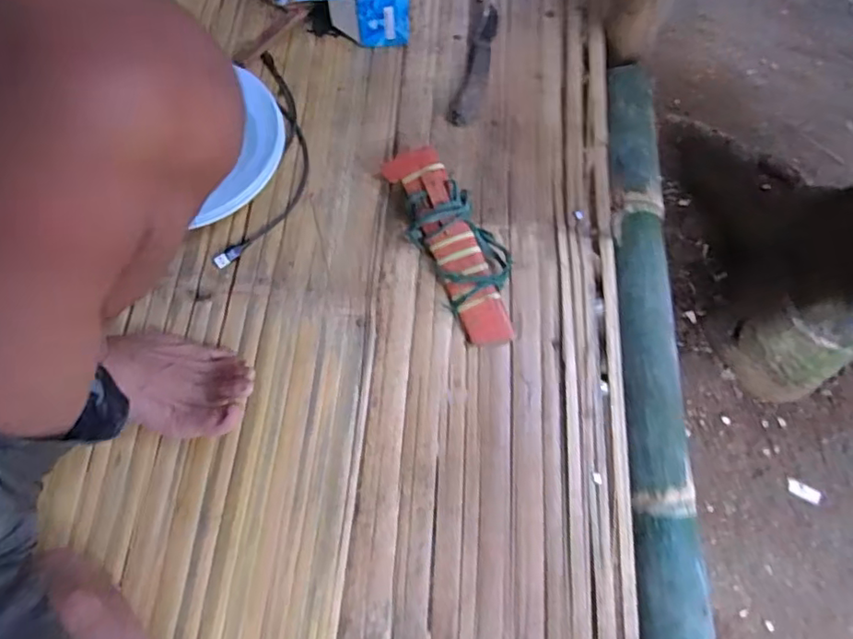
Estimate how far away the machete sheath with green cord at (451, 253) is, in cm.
62.5
